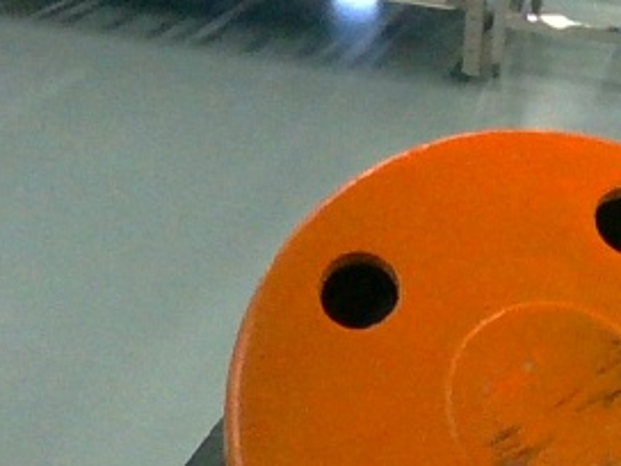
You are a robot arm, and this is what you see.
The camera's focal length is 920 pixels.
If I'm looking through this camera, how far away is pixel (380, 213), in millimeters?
It's 68 millimeters away.
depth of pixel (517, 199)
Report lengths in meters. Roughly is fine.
It's roughly 0.07 meters from the lens.
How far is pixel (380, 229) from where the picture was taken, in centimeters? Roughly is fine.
That's 7 centimeters.
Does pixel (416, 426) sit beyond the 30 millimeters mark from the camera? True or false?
True
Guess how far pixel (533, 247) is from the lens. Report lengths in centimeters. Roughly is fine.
Roughly 7 centimeters from the viewpoint.
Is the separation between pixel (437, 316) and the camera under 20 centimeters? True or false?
True
